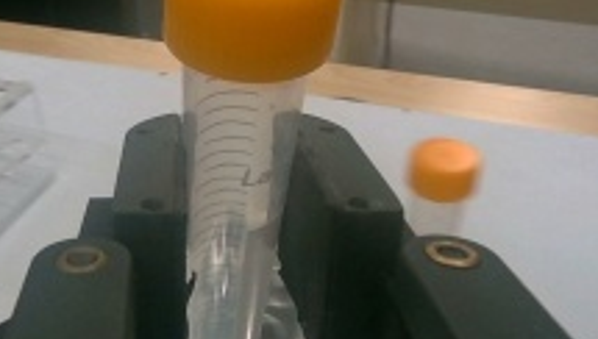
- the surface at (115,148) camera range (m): 0.416
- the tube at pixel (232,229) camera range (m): 0.086
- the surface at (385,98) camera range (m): 0.528
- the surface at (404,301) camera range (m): 0.076
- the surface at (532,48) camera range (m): 2.223
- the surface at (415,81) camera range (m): 0.554
